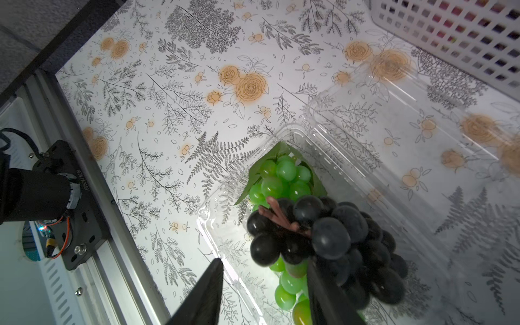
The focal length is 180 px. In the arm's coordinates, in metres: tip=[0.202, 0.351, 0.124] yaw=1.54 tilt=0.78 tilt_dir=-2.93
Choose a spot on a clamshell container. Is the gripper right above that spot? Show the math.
Clamshell container: pixel (337, 157)
Spot straight below the gripper: (268, 262)
Offset right in the image ≈ 0.060 m
Offset up in the image ≈ 0.086 m
Image right, in the arm's axes = (cos(yaw), sin(yaw)) = (cos(1.54), sin(1.54)) = (0.031, 1.000)
Image up, in the arm's axes = (-sin(yaw), cos(yaw)) = (-1.000, 0.031)
Move = offset right × image right + offset up × image up = 0.060 × (0.031, 1.000) + 0.086 × (-1.000, 0.031) = (-0.084, 0.063) m
Target = tip + move = (0.202, 0.351) + (-0.084, 0.063) = (0.118, 0.414) m
Length of the move = √((-0.084)² + 0.063²) = 0.105 m
Lined up (within 0.02 m)? 0.105 ≥ 0.02, so no
